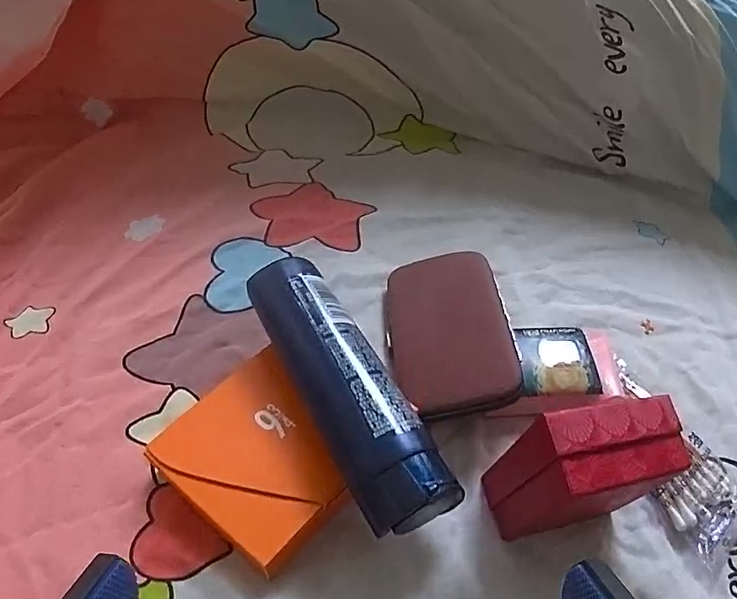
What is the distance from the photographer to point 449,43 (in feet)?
1.232

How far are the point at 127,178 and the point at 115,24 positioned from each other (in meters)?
0.137

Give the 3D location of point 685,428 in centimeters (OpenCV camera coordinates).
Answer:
(19.5, 6.8, 26.8)

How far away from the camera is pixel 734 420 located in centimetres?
27.7

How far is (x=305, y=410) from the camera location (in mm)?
212

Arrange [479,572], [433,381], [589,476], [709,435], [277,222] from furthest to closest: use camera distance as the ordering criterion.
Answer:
1. [277,222]
2. [709,435]
3. [433,381]
4. [479,572]
5. [589,476]

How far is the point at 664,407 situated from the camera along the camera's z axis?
193 mm

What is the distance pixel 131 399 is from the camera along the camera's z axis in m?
0.247

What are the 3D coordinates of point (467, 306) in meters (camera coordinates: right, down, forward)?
(0.052, 0.003, 0.274)

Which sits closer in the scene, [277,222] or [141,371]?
[141,371]

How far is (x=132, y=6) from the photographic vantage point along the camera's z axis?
0.340m

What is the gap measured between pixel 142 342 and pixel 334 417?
0.451 ft

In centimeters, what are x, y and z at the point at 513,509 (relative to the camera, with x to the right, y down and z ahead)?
(6.4, 8.7, 20.4)

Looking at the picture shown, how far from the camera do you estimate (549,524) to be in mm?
202

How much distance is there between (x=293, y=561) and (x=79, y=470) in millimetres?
116

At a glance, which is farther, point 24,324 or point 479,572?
point 24,324

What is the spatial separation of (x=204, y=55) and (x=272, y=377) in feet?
0.988

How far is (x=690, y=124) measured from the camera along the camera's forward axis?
1.283 feet

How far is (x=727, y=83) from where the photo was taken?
1.206 feet

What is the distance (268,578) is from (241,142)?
345 mm

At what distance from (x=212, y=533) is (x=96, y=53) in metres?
0.388

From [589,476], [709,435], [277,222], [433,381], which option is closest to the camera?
[589,476]

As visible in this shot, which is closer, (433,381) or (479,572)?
(479,572)
